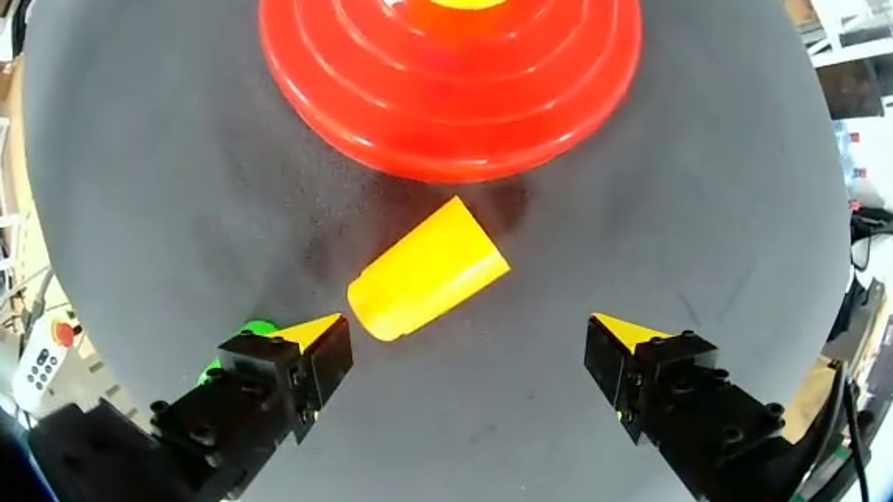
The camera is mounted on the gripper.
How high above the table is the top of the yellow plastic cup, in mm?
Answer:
About 31 millimeters.
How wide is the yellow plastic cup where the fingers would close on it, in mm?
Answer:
About 28 millimeters.
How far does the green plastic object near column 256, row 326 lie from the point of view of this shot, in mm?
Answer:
About 114 millimeters.
